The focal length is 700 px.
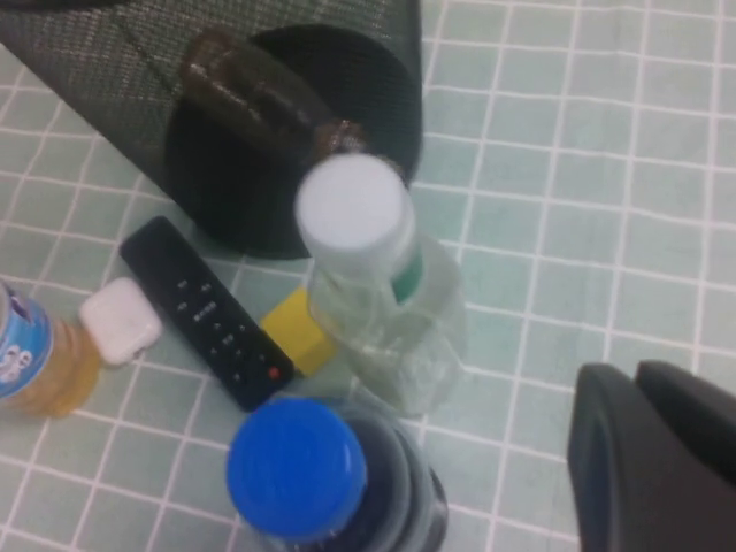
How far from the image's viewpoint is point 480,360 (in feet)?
1.382

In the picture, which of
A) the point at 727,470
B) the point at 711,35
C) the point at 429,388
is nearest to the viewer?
the point at 727,470

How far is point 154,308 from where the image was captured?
0.472m

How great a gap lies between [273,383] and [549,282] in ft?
0.594

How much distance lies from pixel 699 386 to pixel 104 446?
0.412 meters

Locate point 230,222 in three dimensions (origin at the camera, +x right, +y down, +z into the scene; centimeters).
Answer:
(-8.7, -4.4, 44.7)

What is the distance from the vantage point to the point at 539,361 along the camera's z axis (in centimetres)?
41.5

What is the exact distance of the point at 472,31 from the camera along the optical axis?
1.700 ft

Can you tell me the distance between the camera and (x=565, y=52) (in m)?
0.496

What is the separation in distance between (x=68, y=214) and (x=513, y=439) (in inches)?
14.99

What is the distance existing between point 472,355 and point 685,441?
0.334 metres

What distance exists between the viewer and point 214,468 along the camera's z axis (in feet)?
1.424

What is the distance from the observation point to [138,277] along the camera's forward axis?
475 millimetres

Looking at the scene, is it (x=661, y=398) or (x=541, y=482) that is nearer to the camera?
(x=661, y=398)

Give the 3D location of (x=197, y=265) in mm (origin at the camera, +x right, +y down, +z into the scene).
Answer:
(-113, -18, 470)

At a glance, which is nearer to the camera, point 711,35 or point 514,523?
point 514,523

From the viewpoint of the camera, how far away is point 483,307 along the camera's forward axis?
0.434m
